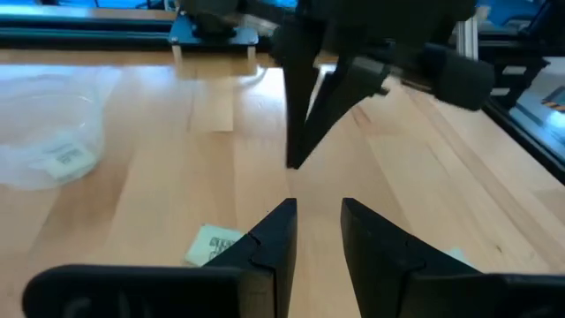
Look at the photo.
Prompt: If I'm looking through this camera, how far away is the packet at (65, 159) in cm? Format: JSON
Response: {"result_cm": 22.8}

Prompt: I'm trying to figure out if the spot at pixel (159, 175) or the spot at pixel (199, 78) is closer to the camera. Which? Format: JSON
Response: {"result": "spot at pixel (159, 175)"}

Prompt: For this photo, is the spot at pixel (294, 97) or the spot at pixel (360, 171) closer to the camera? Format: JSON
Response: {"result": "spot at pixel (294, 97)"}

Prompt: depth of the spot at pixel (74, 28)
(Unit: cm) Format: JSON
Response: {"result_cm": 42.1}

